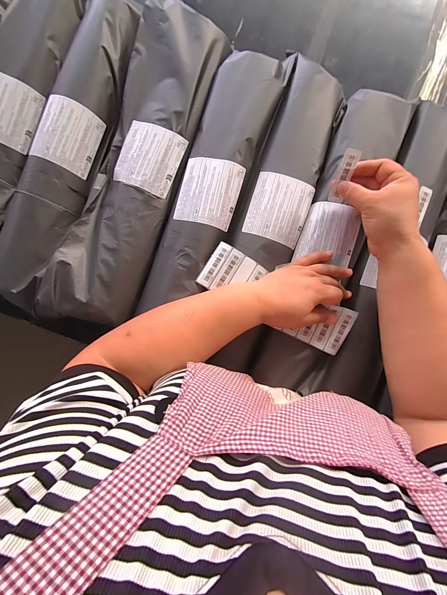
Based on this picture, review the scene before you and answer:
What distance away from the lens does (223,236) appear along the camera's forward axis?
16.50 inches

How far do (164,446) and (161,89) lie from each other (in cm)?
48.9

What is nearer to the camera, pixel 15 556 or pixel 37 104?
pixel 15 556

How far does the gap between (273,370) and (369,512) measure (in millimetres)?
221

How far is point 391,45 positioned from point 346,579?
2.486 ft

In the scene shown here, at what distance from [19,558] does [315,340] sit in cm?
35.9

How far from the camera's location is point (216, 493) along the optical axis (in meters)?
0.181

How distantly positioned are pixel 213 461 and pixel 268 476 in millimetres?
43

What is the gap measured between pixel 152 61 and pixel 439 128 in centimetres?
45.3

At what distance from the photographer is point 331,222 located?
402 mm

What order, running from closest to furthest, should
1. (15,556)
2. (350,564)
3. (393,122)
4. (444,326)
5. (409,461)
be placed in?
(15,556) → (350,564) → (409,461) → (444,326) → (393,122)

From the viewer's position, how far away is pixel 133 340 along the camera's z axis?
0.312 metres

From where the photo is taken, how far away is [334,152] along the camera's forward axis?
1.358 ft

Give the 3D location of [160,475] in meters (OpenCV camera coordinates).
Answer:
(-0.043, 0.124, 0.182)

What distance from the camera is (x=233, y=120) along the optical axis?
0.405 m

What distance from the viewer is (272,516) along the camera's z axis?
178 mm

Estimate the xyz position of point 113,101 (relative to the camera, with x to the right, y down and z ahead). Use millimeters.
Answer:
(-179, -320, 442)

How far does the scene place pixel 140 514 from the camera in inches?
6.35

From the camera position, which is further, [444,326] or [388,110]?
[388,110]

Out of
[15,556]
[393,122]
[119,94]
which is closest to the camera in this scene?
[15,556]

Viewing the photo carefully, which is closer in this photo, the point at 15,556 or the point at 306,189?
the point at 15,556

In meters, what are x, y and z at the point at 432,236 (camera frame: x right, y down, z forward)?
(0.332, -0.097, 0.421)

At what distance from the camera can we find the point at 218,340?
339mm
